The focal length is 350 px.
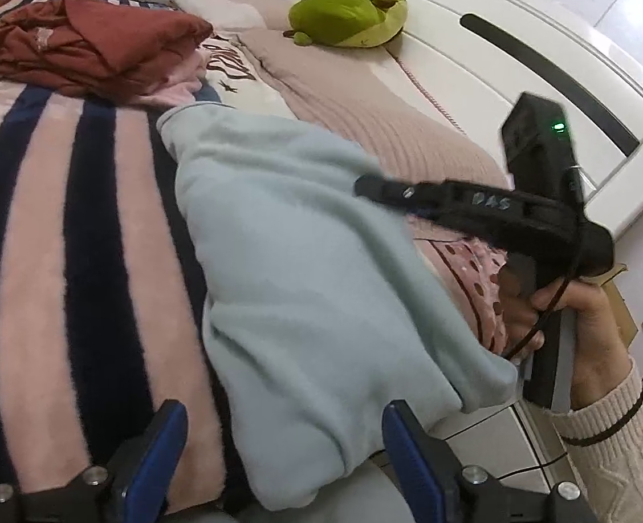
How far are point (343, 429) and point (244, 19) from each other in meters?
0.956

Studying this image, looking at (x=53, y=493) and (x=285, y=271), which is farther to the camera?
(x=285, y=271)

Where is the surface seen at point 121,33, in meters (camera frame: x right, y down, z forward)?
(-0.173, -0.223, 0.235)

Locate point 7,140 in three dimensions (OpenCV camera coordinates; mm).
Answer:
(-210, -97, 158)

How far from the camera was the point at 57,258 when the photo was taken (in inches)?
5.14

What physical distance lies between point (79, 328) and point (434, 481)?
0.139 meters

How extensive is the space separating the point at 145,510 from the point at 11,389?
0.254ft

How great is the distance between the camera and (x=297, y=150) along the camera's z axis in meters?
0.218

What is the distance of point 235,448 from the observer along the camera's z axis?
13.8 cm

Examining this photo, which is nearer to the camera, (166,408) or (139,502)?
(139,502)

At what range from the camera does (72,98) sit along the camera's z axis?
0.764ft

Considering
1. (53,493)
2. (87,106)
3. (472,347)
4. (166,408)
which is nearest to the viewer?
(53,493)

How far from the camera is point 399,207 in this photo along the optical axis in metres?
0.212

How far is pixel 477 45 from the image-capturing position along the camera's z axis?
27.29 inches

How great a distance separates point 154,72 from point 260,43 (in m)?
0.453

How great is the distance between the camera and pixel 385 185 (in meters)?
0.216

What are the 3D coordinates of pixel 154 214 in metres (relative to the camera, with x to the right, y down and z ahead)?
(-0.097, -0.030, 0.189)

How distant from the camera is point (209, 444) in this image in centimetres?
12.9

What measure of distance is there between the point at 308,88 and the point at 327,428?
48.1 centimetres

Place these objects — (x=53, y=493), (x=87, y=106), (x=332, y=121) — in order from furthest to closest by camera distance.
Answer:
(x=332, y=121), (x=87, y=106), (x=53, y=493)

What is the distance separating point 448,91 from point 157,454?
0.898 metres

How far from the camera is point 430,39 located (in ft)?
2.544
